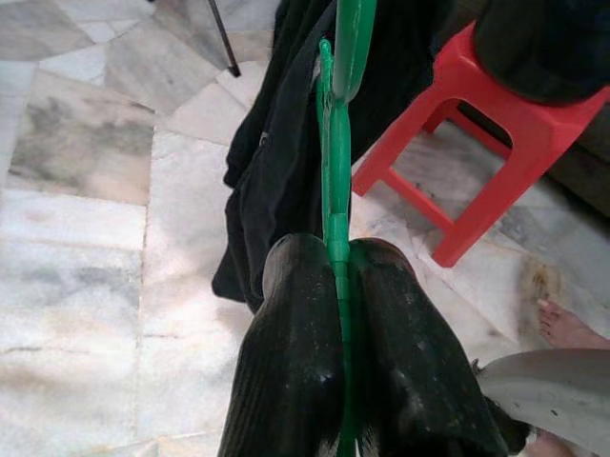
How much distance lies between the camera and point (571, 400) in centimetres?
30.4

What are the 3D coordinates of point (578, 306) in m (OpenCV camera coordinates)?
(0.658, 0.190, 0.934)

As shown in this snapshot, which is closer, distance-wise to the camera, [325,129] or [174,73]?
[325,129]

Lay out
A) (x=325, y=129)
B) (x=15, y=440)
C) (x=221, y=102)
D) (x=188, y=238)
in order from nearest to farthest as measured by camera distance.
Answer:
(x=325, y=129)
(x=15, y=440)
(x=188, y=238)
(x=221, y=102)

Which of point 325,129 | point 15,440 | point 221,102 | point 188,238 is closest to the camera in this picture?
point 325,129

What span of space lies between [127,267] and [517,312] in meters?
0.87

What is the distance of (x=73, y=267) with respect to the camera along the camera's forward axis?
29.84 inches

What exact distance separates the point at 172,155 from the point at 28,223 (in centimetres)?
32.5

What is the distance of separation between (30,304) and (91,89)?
0.55m

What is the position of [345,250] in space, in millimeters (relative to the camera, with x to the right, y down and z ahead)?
(9, 5, 91)

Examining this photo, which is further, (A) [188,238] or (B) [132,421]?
(A) [188,238]

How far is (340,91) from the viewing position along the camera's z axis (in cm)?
9.7

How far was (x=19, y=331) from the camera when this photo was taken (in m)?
0.69

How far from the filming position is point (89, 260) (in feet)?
2.52

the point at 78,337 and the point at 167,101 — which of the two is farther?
the point at 167,101

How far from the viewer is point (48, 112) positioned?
907 mm

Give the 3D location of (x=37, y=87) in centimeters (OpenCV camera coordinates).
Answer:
(-66.0, -34.5, 93.3)

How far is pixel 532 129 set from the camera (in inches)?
25.63

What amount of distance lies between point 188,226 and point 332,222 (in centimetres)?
79.2

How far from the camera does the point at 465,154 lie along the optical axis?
1123 mm

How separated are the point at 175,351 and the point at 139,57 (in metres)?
0.79

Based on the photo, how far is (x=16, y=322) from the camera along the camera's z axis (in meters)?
0.70

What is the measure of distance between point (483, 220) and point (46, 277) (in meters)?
0.88
